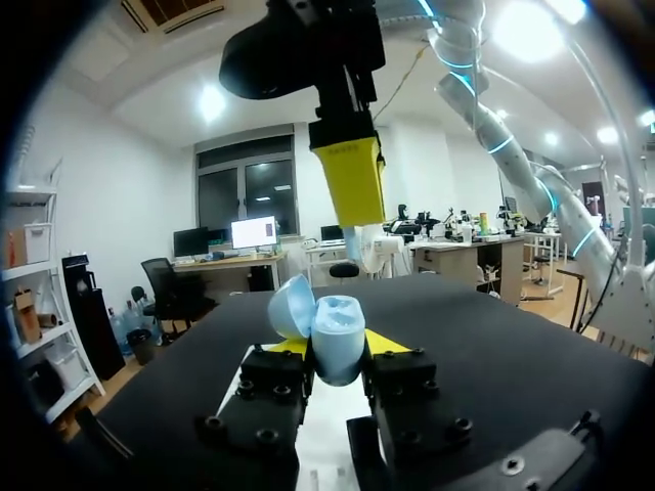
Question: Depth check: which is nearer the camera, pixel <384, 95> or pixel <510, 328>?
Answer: Pixel <510, 328>.

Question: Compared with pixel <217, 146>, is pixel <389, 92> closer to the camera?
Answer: Yes.

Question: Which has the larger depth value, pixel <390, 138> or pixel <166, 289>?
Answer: Pixel <390, 138>.

